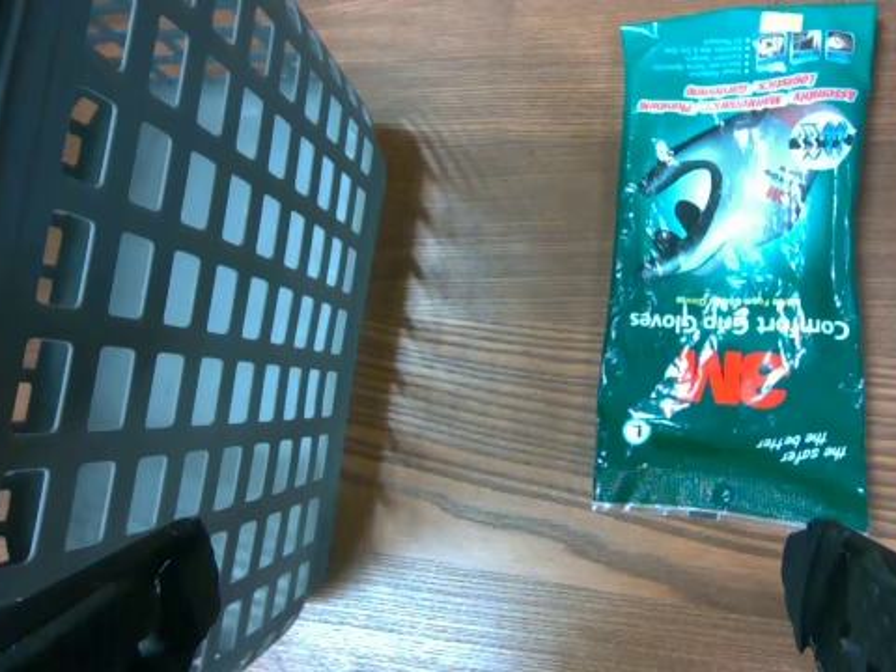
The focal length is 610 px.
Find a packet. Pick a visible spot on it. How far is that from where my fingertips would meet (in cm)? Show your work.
Where the fingertips would meet: at (502, 552), depth ≈ 9.5 cm
Packet: at (734, 370), depth ≈ 33.2 cm
Forward = object depth - fingertip depth = 33.2 - 9.5 = 23.7 cm
Right of the fingertips ≈ 12.5 cm
Down from the fingertips ≈ -1.6 cm
Distance = sqrt(forward^2 + right^2 + down^2) = sqrt(23.7^2 + 12.5^2 + (-1.6)^2) = 26.8 cm
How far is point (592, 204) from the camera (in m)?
0.380
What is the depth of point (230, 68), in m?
0.230
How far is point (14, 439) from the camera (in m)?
0.155
